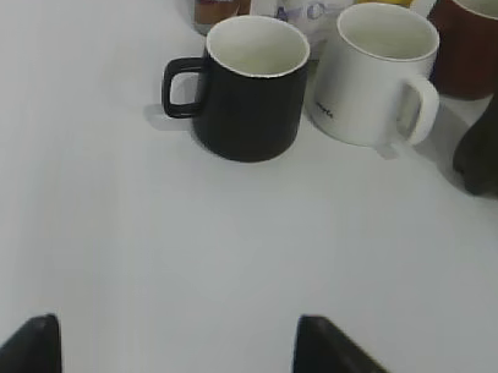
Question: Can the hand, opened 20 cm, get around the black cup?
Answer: yes

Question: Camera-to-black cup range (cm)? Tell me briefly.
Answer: Estimated at 45.0 cm.

